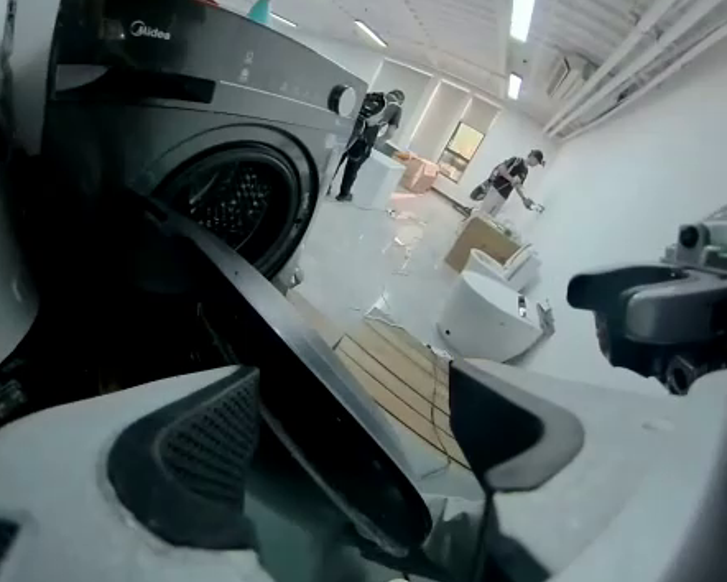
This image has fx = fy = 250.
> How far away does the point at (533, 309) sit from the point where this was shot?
Around 1.54 m.
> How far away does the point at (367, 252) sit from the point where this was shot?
Around 2.22 m.
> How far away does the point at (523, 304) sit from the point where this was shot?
Around 1.56 m.
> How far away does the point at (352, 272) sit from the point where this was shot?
Around 1.90 m.
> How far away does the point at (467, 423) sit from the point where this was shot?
Around 0.10 m.
